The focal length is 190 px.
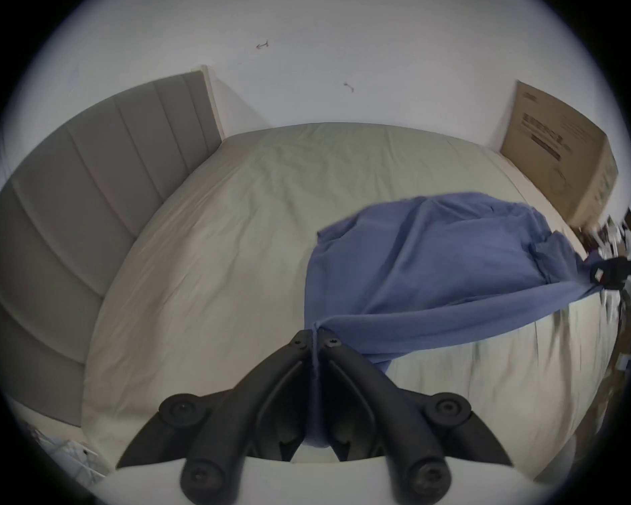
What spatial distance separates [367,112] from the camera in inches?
25.73

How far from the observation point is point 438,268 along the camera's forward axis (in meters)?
0.21

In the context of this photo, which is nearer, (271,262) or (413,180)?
(271,262)

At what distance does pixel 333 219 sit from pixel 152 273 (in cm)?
32.7

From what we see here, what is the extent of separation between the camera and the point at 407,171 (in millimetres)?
390

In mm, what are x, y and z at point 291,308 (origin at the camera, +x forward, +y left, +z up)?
(209, 28, -63)

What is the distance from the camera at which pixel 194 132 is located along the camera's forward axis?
0.50 meters

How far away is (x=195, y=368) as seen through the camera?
16.3cm

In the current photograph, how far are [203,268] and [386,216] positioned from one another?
284 millimetres

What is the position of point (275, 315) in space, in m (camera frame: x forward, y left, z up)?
(0.204, 0.045, -0.071)

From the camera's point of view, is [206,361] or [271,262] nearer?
[206,361]

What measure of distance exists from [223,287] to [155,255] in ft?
0.63

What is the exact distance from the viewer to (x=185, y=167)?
1.606 ft

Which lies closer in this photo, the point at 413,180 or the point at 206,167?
the point at 413,180

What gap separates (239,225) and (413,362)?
31.5 cm

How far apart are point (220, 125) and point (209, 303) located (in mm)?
852

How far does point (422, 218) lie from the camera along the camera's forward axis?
258 mm

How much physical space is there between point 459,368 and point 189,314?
33.1 centimetres

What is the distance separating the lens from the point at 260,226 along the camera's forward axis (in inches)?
11.69

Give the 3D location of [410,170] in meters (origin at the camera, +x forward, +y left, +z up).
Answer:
(0.395, -0.228, 0.197)

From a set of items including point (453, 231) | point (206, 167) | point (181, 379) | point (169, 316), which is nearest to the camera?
point (181, 379)

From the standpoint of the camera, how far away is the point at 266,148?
52.8 centimetres

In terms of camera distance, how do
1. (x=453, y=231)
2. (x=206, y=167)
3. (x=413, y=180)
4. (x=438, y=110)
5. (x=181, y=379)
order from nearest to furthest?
(x=181, y=379) → (x=453, y=231) → (x=413, y=180) → (x=206, y=167) → (x=438, y=110)
